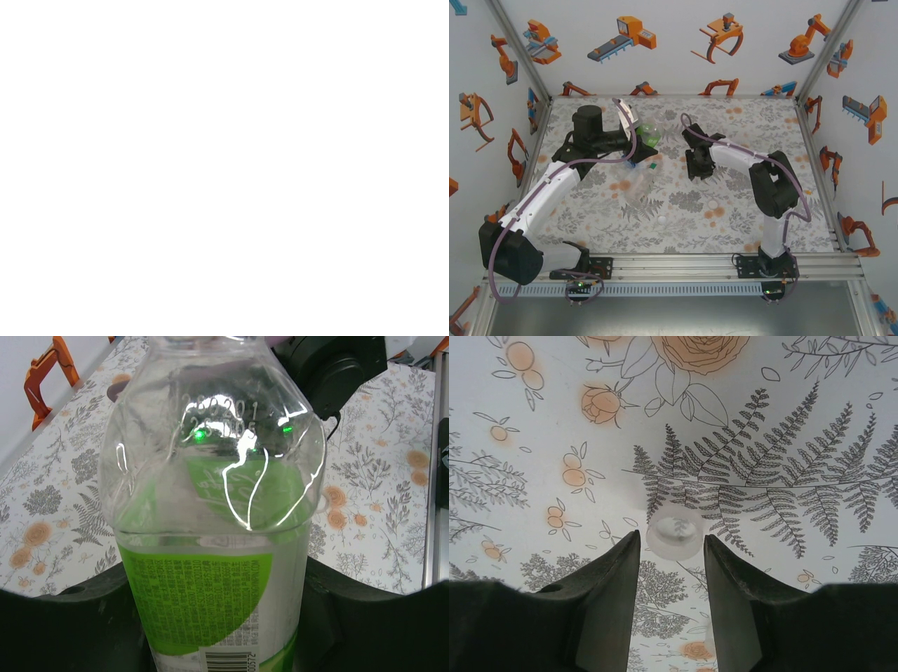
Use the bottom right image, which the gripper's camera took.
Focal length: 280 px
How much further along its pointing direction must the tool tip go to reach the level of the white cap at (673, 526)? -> 0.6 inches
